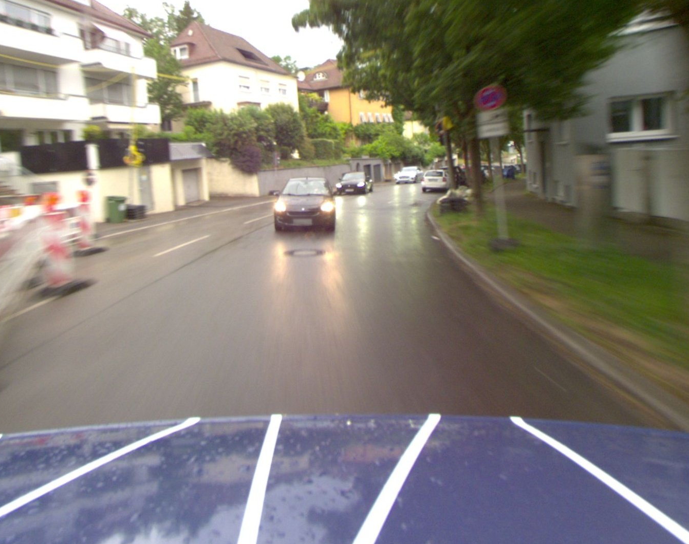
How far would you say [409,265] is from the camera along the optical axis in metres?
8.74

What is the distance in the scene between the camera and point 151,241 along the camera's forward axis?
12.5 meters

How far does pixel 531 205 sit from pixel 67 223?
1584 cm

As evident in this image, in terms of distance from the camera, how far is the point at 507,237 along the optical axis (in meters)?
10.1

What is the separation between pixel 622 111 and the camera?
53.9 ft

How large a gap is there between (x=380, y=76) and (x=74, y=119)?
13846 mm

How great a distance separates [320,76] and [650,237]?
5607 centimetres

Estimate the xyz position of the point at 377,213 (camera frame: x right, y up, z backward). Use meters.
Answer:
(1.15, 2.24, -18.28)

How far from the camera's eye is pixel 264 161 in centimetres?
3191

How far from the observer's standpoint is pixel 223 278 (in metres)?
7.66

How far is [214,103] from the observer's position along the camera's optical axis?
114 feet

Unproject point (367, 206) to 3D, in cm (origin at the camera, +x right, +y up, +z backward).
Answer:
(94, 307, -2209)

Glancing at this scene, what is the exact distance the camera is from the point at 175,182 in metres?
24.0

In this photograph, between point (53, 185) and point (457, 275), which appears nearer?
point (457, 275)

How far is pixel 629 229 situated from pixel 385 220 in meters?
6.84

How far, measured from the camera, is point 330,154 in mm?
43215

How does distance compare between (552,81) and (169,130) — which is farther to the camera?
(169,130)

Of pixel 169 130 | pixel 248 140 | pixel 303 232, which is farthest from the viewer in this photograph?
pixel 169 130

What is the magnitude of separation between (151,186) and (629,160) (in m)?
17.1

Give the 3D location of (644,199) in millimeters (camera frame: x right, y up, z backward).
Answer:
(6179, 1602, -10748)

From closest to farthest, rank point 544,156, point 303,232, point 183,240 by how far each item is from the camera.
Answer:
point 183,240, point 303,232, point 544,156

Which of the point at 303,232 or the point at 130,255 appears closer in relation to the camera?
the point at 130,255

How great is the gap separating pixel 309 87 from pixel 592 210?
55981mm
